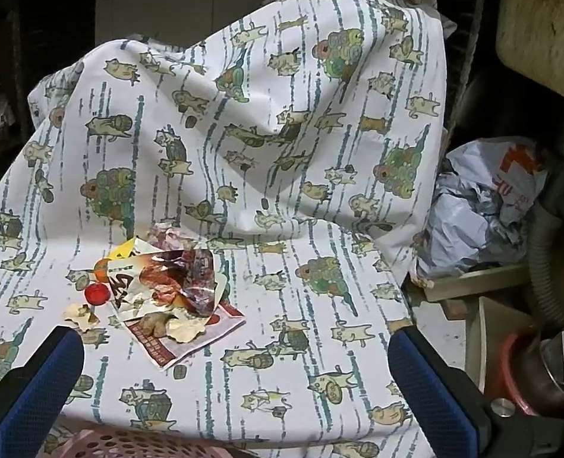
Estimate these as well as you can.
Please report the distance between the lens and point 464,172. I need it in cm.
58.6 centimeters
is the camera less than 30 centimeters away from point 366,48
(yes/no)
no
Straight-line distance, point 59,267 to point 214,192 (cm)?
22.7 centimeters
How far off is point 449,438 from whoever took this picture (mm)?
72 millimeters
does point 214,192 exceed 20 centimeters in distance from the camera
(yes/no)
yes
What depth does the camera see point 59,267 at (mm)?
405 millimeters
